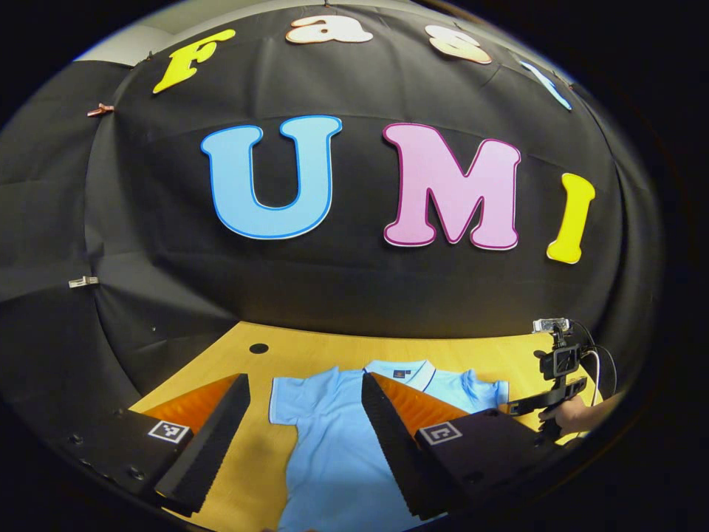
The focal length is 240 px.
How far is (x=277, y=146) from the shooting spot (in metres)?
0.414

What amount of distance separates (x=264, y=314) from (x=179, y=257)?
0.302 m

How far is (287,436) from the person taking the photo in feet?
0.910

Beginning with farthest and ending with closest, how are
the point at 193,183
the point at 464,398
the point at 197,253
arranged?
the point at 197,253 > the point at 193,183 > the point at 464,398

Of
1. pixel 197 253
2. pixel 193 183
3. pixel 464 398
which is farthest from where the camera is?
pixel 197 253

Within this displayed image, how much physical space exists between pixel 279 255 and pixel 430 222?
1.109 feet

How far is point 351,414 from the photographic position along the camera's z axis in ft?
1.129

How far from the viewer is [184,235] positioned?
1.581 ft

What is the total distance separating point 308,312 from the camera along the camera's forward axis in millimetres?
601

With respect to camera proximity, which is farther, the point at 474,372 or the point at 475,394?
the point at 474,372

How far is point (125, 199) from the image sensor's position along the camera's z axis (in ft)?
1.339

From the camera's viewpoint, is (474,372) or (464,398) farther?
(474,372)

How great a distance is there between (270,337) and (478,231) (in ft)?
1.980

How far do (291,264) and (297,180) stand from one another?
0.704 ft

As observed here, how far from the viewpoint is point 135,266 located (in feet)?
1.466

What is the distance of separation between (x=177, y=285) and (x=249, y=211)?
0.348 m

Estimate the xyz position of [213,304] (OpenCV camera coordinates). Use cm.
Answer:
(-40.7, 12.8, 59.4)

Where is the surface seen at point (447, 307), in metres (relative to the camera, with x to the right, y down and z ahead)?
(0.239, 0.114, 0.561)

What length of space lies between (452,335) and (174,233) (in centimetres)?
82.2

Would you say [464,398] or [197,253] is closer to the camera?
[464,398]

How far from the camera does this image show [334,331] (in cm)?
62.9

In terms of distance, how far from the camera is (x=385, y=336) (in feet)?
2.061

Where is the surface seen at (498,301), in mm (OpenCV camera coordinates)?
(393, 103, 547)
